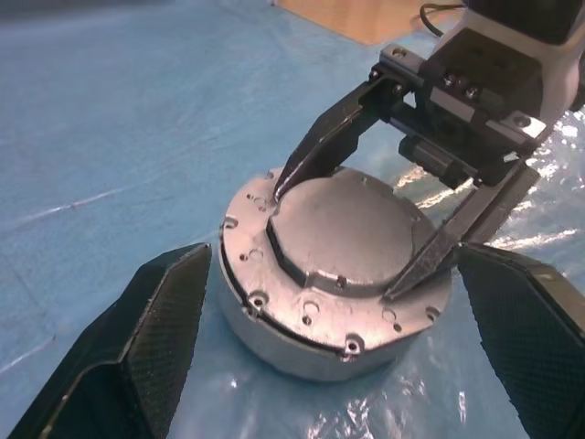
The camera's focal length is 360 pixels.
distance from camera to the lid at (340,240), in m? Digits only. 0.131
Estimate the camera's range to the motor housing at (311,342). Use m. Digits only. 0.112
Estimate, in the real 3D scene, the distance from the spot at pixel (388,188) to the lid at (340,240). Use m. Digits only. 0.039
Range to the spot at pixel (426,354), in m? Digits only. 0.146
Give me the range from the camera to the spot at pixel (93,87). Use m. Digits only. 0.265
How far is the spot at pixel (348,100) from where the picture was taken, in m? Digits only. 0.153
